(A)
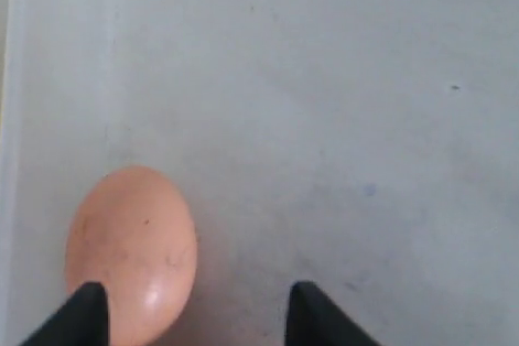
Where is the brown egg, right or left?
Left.
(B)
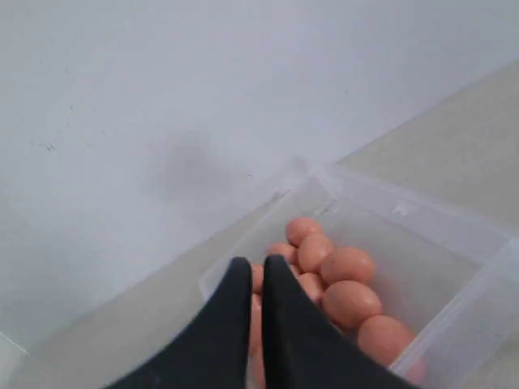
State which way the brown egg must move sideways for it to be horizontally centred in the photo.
Left.
